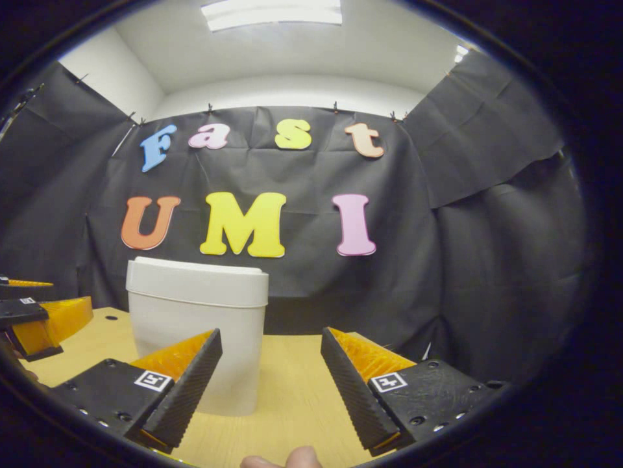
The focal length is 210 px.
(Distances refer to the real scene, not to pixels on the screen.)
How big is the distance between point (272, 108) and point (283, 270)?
1.055 metres

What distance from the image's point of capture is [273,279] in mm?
762

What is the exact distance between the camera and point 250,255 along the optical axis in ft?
2.549

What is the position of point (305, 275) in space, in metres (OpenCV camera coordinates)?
(-0.018, 0.178, 0.779)

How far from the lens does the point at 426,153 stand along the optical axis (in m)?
0.898

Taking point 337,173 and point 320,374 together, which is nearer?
point 320,374

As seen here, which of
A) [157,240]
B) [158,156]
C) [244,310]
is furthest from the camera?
[158,156]

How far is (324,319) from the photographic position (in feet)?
2.493

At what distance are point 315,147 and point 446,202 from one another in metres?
0.709

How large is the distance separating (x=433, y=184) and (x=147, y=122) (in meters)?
1.852

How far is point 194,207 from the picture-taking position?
794mm

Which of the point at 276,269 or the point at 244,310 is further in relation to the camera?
the point at 276,269

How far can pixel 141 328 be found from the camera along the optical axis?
169 millimetres

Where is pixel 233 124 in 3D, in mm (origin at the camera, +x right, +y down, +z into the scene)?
(-401, -705, 951)

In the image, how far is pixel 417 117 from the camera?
905 millimetres

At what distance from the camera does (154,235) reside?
727 millimetres

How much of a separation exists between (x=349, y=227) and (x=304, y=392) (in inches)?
26.41
